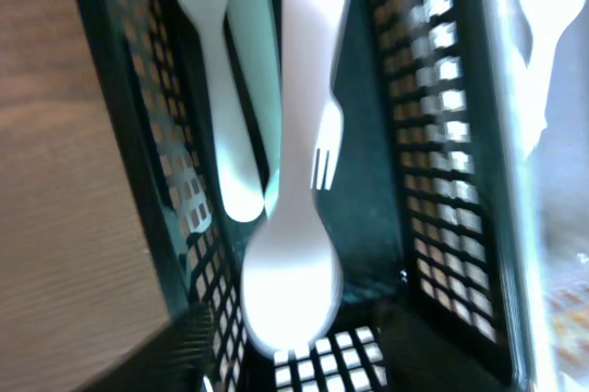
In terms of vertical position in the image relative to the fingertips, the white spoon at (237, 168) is further up.
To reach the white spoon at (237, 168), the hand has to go left.
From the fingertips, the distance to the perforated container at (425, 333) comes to 3.7 centimeters.
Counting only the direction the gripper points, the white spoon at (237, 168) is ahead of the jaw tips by 10.5 centimeters.
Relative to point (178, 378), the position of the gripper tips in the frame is higher.
